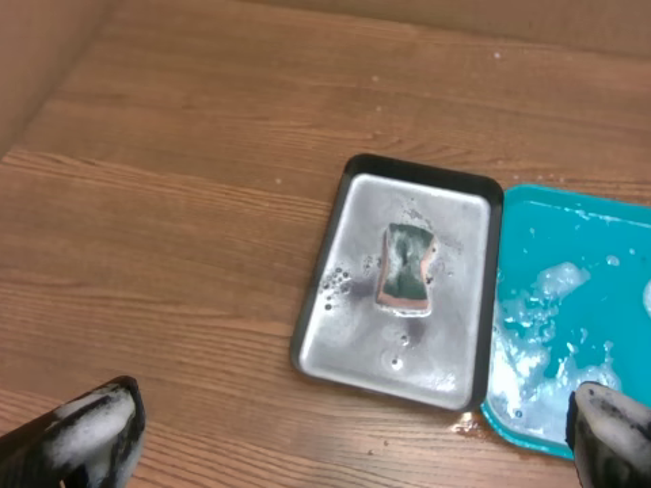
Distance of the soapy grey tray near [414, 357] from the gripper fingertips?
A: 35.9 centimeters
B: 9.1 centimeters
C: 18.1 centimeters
A: 35.9 centimeters
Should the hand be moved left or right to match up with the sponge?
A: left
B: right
B: right
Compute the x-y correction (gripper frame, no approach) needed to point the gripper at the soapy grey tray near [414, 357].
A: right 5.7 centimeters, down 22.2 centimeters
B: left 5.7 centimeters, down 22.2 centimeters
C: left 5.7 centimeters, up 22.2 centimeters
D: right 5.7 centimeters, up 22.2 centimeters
A: right 5.7 centimeters, down 22.2 centimeters
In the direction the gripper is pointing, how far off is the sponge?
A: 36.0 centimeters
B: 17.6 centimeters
A: 36.0 centimeters
